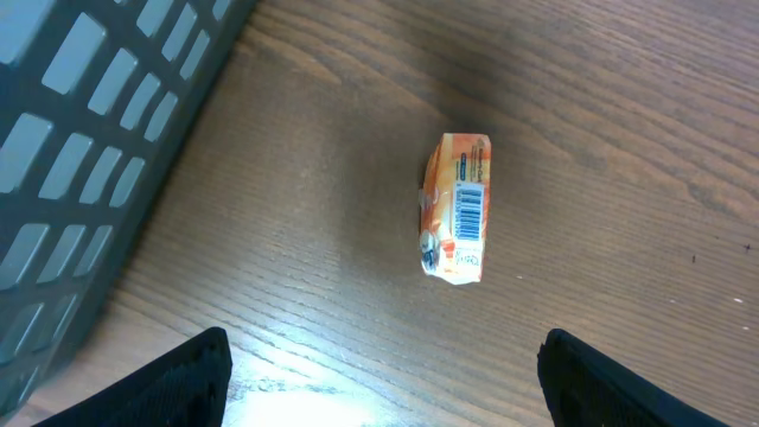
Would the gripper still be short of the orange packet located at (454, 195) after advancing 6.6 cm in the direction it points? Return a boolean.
True
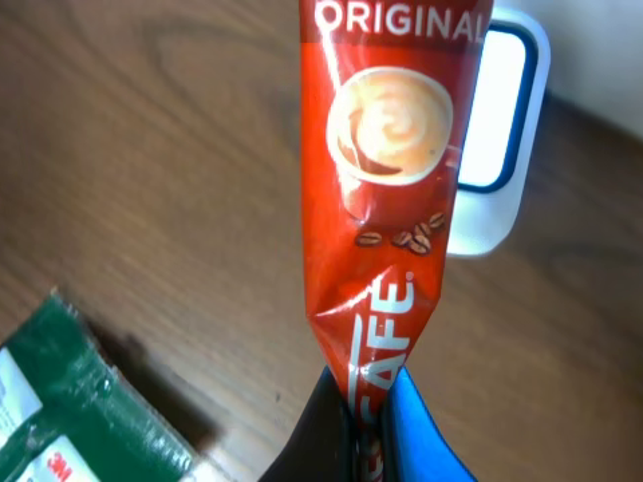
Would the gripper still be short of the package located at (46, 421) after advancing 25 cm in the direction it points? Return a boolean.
False
